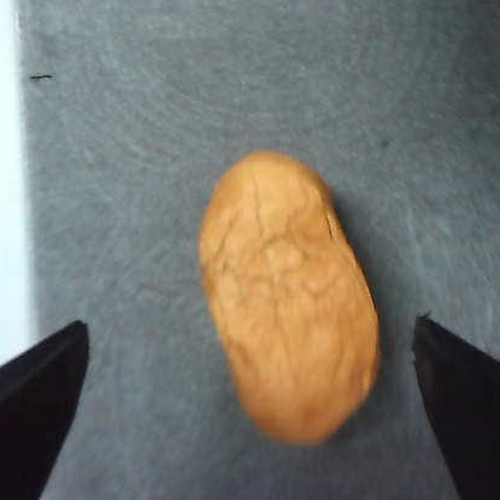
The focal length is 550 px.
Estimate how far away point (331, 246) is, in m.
0.166
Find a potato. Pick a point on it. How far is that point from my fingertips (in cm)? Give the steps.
Where the fingertips would meet: at (255, 337), depth ≈ 12.3 cm
Potato: at (287, 293), depth ≈ 15.6 cm
Forward = object depth − fingertip depth = 15.6 − 12.3 = 3.3 cm
Right of the fingertips ≈ 1.0 cm
Down from the fingertips ≈ -0.5 cm
Distance = √(forward² + right² + down²) = √(3.3² + 1.0² + (-0.5)²) = 3.5 cm
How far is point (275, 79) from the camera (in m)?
0.227
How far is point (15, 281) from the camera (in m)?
0.206
